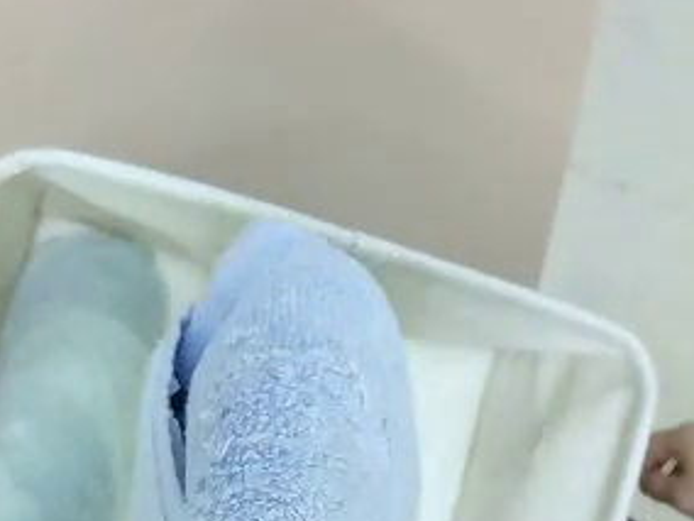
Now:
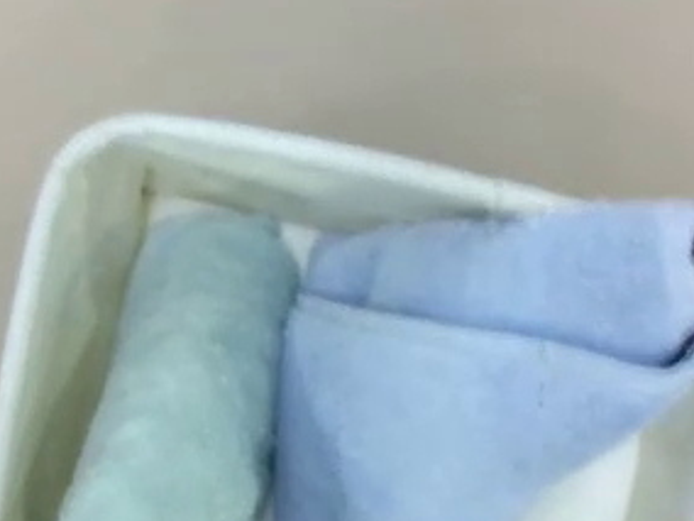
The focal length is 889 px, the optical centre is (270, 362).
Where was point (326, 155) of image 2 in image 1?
[207, 199]
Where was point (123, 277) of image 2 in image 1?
[7, 289]
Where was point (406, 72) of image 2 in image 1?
[277, 121]
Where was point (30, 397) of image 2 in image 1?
out of view
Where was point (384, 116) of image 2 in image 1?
[254, 160]
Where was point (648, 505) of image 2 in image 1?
out of view
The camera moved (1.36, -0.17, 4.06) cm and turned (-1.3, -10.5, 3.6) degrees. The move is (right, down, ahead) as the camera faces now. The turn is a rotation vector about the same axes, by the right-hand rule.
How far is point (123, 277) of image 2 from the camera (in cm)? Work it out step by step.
In image 1: (7, 289)
Lens distortion: too large to triangulate
Depth by eye ≈ 37.4 cm
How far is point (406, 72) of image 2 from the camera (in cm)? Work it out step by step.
In image 1: (277, 121)
Lens distortion: too large to triangulate
Depth by eye ≈ 39.8 cm
